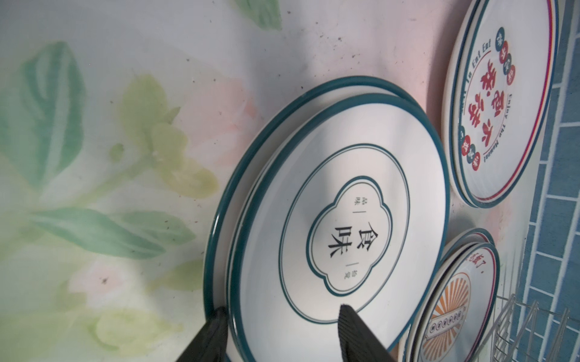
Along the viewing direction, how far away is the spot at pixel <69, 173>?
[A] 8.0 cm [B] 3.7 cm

A

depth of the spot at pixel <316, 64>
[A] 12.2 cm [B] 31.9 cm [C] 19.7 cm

A

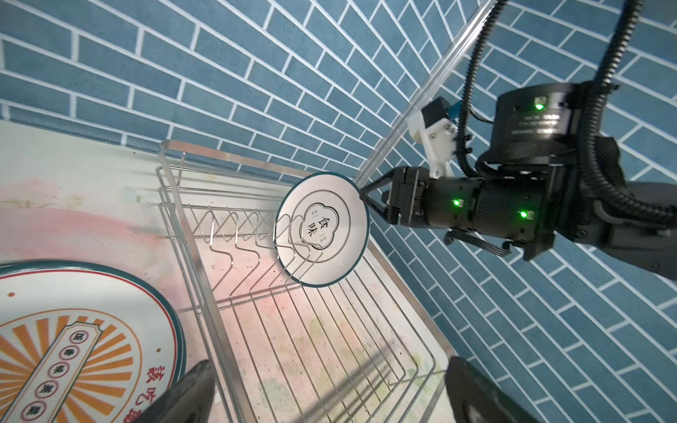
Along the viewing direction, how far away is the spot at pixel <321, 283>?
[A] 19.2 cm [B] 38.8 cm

B

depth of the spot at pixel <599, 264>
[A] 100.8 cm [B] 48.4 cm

B

